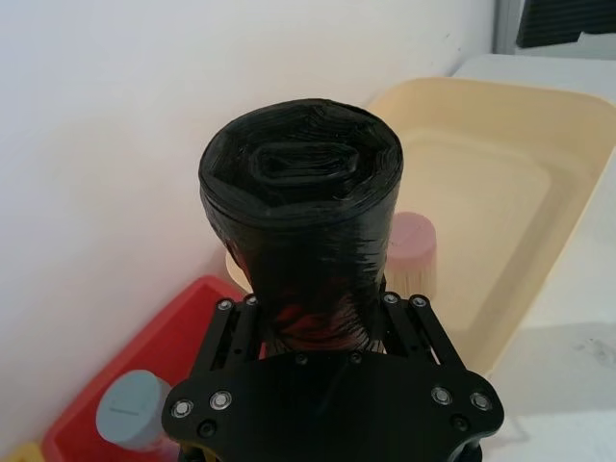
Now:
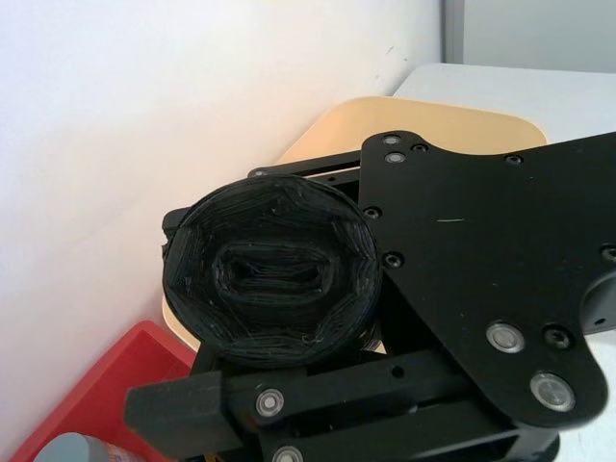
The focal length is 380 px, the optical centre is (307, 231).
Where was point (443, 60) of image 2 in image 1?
[494, 52]
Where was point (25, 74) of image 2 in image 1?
[130, 22]
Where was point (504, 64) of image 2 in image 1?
[560, 57]
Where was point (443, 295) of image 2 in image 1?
on the gripper
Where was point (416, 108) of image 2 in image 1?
[477, 88]
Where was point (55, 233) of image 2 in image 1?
[139, 177]
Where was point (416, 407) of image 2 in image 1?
on the gripper
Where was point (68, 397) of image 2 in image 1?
[135, 339]
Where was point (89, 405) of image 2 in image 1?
[154, 349]
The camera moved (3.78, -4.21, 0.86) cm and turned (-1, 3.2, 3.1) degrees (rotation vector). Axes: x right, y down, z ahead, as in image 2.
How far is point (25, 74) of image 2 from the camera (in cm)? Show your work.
In image 1: (130, 22)
Lens distortion: small
Without the rotation = (130, 22) rotated by (1, -3.2, -3.1) degrees = (90, 18)
Disparity in x = 90 − 25 = 65 px
Pixels from centre = 90 − 307 = -217 px
Depth = (focal length × move right − pixels from centre × move ahead) ÷ disparity = (380 × 3.78 − (-217) × 0.86) ÷ 65 = (1436.4 − (-186.62)) ÷ 65 = 1623.02 ÷ 65 = 25.0 cm
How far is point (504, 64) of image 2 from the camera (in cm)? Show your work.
In image 1: (560, 57)
Lens distortion: small
Without the rotation = (560, 57) rotated by (1, -3.2, -3.1) degrees = (523, 42)
Disparity in y = 42 − 64 = -22 px
Pixels from centre = 42 − 231 = -189 px
Depth = (focal length × move down − pixels from centre × move ahead) ÷ disparity = (380 × (-4.21) − (-189) × 0.86) ÷ (-22) = (-1599.8 − (-162.54)) ÷ (-22) = -1437.26 ÷ (-22) = 65.3 cm
